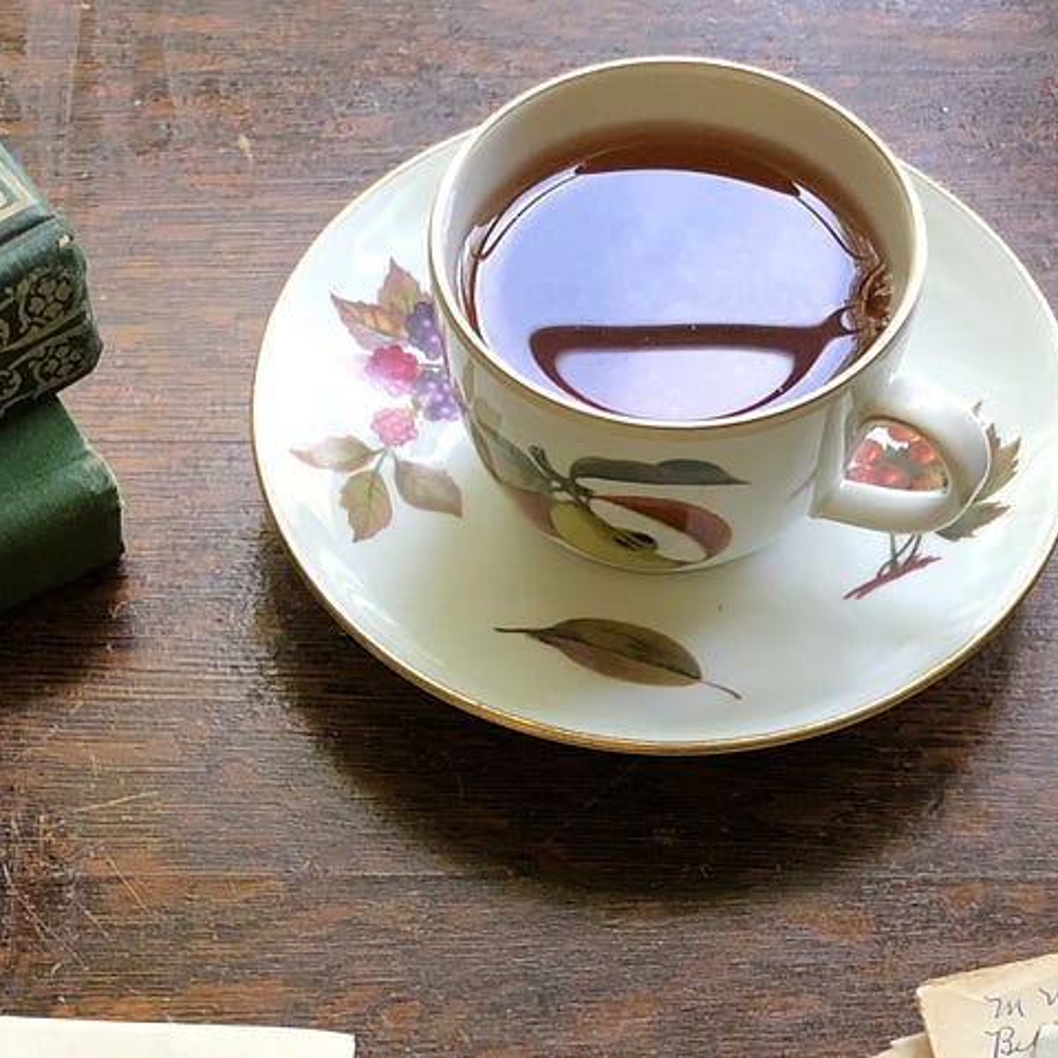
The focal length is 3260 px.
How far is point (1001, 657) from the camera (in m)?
0.598
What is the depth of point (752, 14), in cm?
67.2
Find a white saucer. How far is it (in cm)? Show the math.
Pixel: (611, 618)
Endpoints: (258, 477), (1050, 556)
Size in pixels = sqrt((1050 - 258)^2 + (556 - 477)^2) = 796 px
Physical size ≈ 14.3 cm
Distance = focal length * physical size / size in pixels = 3260 * 14.3 / 796 = 58.6 cm
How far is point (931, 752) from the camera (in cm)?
58.8
